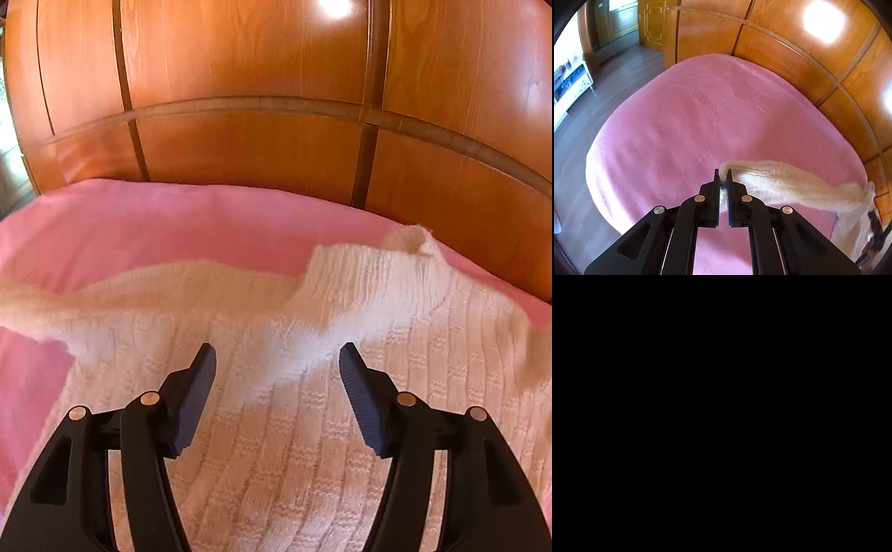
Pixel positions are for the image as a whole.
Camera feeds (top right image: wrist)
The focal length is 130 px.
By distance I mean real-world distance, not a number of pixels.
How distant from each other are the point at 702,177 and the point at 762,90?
247 mm

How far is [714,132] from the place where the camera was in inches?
8.57

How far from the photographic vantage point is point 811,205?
18.8 cm

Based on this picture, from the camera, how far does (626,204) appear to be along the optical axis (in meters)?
0.133

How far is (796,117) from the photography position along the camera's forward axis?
0.286 metres

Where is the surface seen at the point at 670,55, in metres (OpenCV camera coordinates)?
(-0.350, -0.559, 0.677)

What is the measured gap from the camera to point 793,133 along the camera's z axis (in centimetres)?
26.1

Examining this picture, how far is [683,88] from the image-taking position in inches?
9.53

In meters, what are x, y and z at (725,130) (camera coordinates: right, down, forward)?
(0.005, -0.017, 0.225)

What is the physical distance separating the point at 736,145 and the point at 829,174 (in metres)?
0.267

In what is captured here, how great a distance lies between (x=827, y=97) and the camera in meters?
0.312

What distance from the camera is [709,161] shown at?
0.195 meters

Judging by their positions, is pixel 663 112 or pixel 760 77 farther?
pixel 760 77

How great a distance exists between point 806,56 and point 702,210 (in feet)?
1.489

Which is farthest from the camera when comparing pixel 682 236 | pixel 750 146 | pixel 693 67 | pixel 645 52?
pixel 645 52

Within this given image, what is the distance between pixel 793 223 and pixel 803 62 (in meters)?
0.436

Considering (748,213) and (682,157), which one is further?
(682,157)
